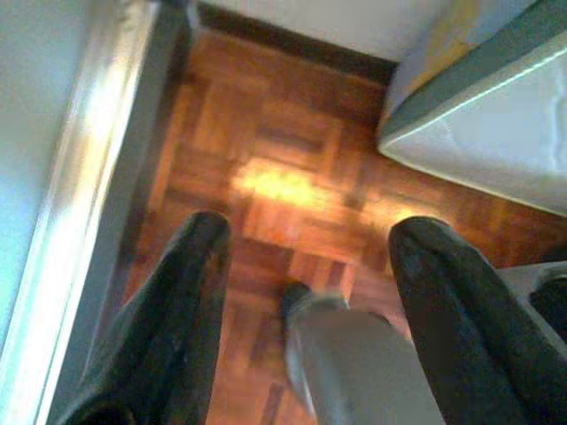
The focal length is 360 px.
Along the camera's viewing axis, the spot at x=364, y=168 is 66.1 cm out.
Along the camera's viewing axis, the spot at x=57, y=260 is 48.7 cm out.
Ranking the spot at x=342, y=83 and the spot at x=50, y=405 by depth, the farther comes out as the spot at x=342, y=83.
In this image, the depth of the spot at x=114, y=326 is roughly 6.2 cm.
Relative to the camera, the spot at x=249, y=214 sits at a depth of 65.3 cm.
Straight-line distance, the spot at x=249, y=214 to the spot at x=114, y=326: 59.3 cm.
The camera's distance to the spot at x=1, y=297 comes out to 42.4 cm.
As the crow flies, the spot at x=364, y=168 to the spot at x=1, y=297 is 56.4 cm.
